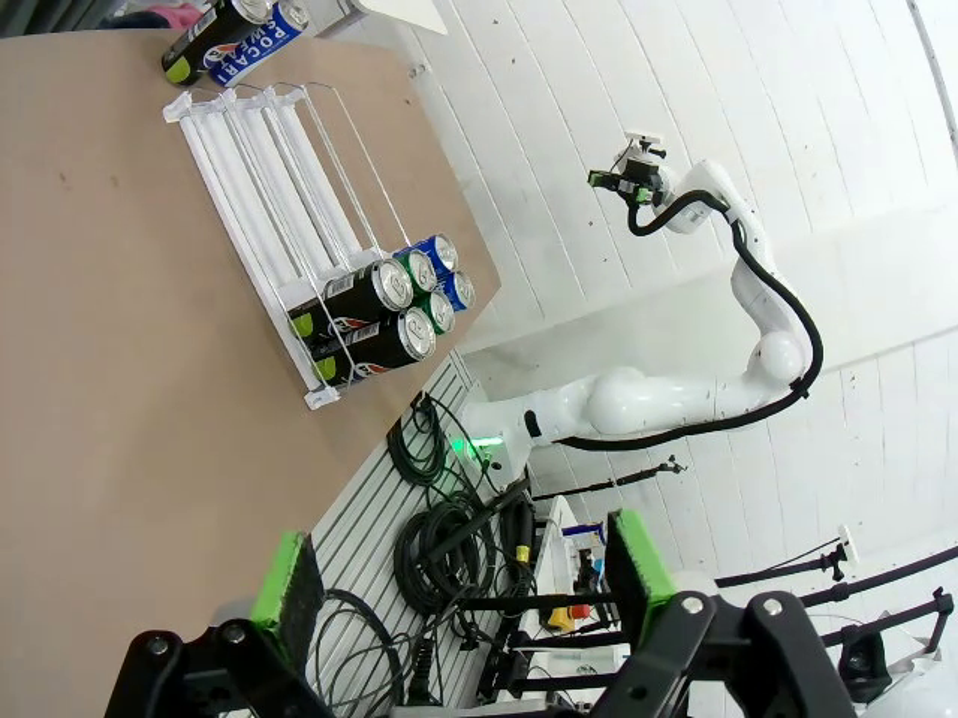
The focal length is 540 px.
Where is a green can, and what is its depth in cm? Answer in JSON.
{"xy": [437, 305], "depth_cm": 61.1}
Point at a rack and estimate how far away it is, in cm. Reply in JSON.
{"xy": [294, 217], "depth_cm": 62.8}
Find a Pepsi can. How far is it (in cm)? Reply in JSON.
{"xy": [255, 51], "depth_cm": 52.4}
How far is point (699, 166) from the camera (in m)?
0.986
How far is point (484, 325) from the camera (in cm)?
235.4
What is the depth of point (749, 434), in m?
2.165
